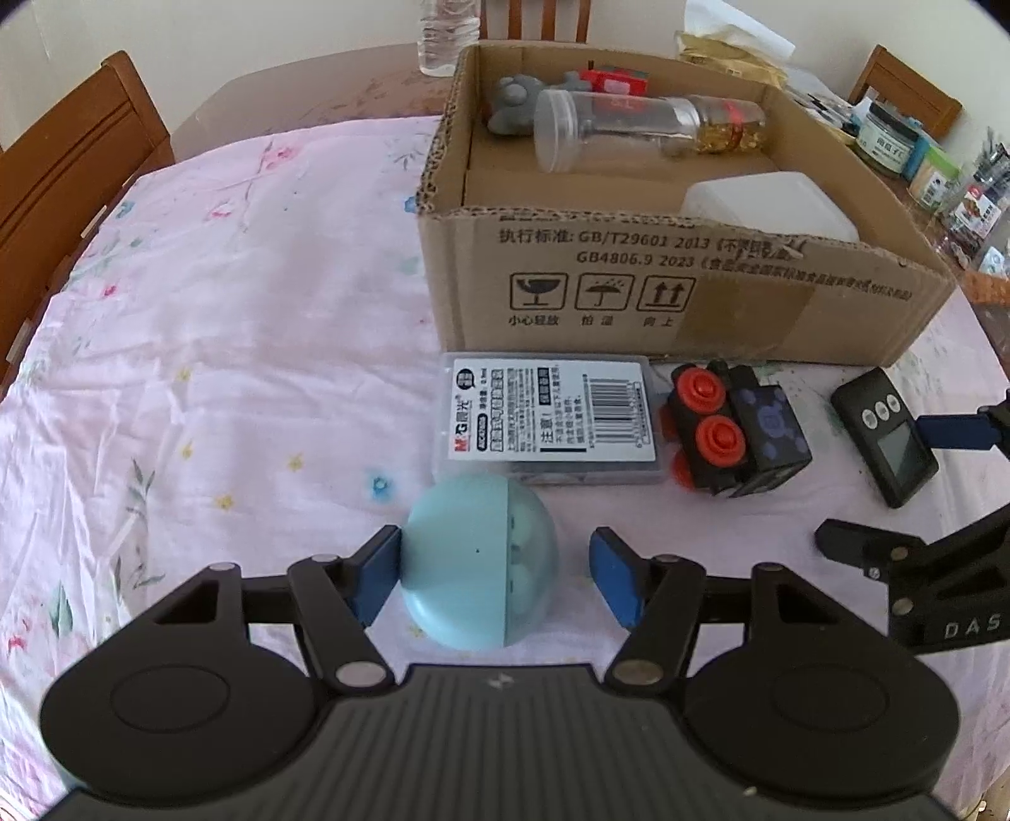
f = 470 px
- the round blue case aperture needed: 47 mm.
- the round blue case camera range: 130 mm.
